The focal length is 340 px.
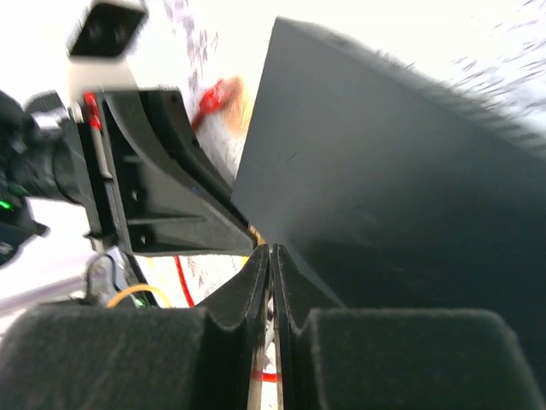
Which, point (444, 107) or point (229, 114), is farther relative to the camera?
point (229, 114)

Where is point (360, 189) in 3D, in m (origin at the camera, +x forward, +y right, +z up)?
(0.120, 0.031, 0.007)

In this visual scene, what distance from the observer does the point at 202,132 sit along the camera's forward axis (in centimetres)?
25.8

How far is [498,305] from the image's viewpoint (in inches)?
3.56

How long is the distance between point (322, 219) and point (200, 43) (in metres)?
0.17

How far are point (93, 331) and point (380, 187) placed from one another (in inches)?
3.89

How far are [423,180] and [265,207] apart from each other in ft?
0.27

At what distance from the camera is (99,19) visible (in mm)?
177

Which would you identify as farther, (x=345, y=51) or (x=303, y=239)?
(x=303, y=239)

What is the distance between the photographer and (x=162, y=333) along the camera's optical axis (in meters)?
0.03

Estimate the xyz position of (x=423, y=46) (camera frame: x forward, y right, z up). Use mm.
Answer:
(118, 53, 58)

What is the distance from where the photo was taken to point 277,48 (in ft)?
0.46

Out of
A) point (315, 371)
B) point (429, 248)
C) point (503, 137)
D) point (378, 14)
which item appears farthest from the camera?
point (378, 14)

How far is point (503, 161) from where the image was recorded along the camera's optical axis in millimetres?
83

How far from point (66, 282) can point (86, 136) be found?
0.69 meters

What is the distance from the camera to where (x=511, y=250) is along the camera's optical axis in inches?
3.37

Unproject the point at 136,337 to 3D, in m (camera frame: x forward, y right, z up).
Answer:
(0.032, -0.013, -0.013)

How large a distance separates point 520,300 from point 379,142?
0.06 metres

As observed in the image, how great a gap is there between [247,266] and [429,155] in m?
0.07

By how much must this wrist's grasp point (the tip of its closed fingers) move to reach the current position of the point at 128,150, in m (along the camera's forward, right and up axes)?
(0.042, -0.081, 0.052)

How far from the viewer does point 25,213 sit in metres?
0.26

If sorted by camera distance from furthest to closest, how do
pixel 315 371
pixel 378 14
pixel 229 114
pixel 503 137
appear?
pixel 229 114, pixel 378 14, pixel 503 137, pixel 315 371

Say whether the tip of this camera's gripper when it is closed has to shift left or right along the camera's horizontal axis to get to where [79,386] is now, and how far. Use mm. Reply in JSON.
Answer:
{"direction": "left", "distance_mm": 16}

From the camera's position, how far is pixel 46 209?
2.121 ft

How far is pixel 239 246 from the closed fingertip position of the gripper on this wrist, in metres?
0.05

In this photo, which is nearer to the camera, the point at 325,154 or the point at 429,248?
the point at 429,248

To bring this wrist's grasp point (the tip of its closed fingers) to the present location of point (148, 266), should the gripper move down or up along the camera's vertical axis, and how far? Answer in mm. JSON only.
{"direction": "down", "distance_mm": 61}
